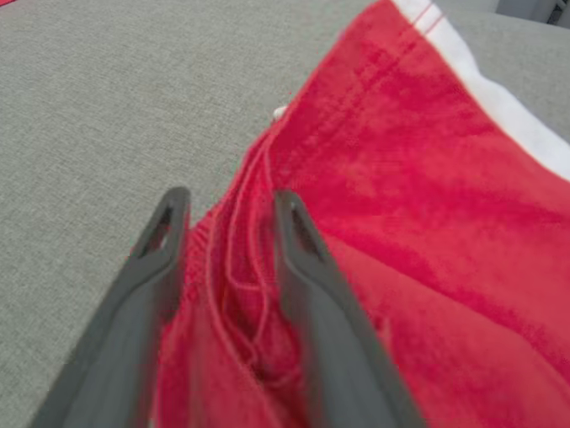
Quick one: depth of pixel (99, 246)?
179 millimeters
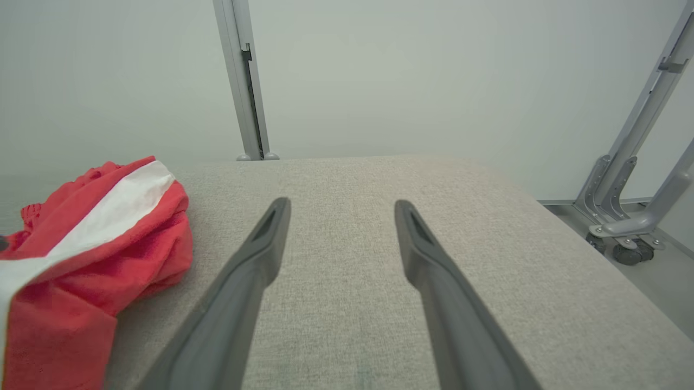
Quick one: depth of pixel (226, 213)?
281 millimeters
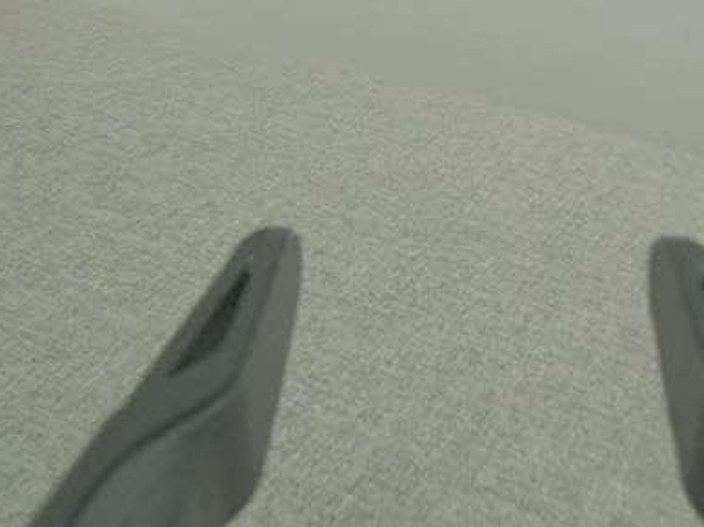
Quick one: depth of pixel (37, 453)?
204 millimeters
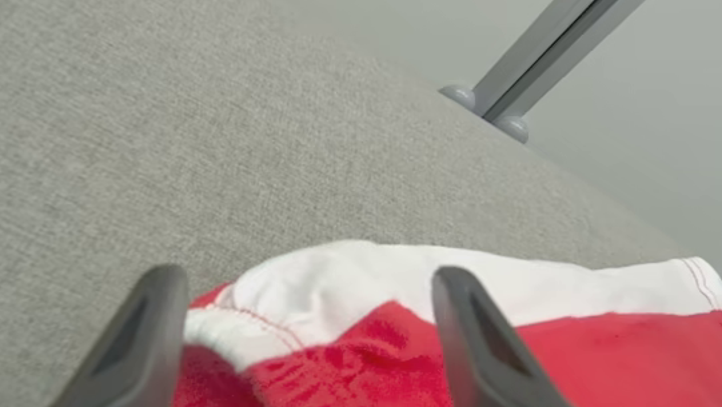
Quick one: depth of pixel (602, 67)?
637 millimeters
